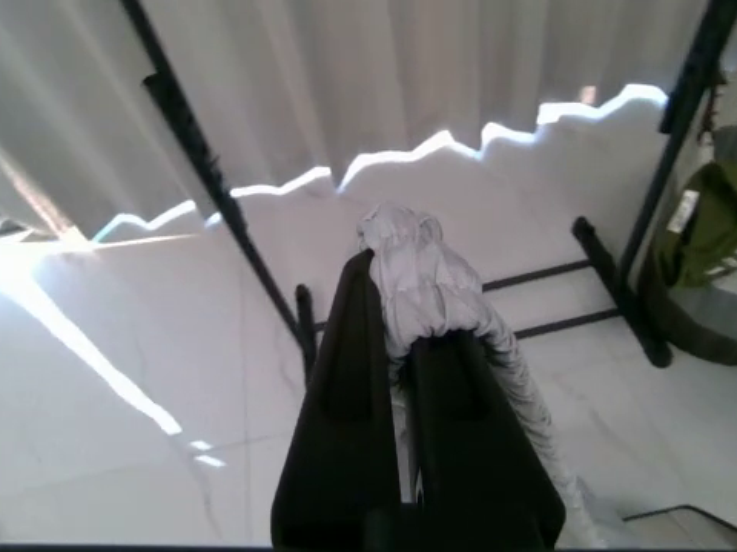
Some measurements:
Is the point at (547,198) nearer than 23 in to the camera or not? no
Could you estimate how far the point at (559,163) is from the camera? 1423 mm
